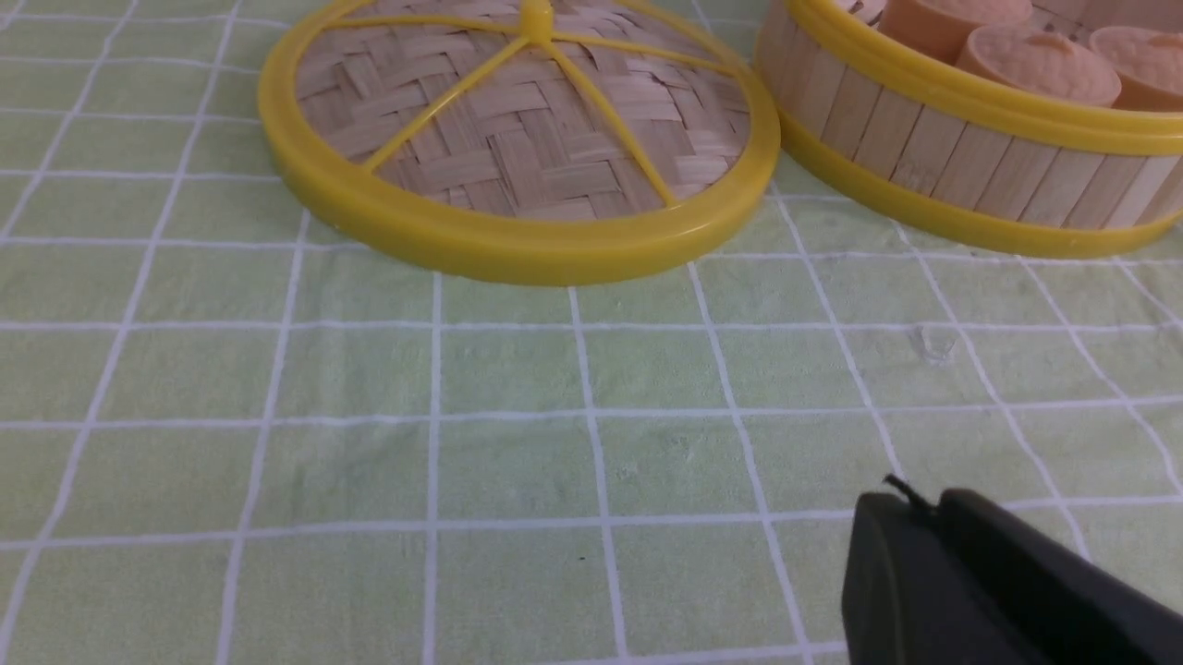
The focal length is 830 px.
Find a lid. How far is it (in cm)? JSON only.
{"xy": [556, 114], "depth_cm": 33.1}
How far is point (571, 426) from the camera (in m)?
0.262
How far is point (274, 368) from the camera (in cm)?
26.2
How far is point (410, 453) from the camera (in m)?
0.247
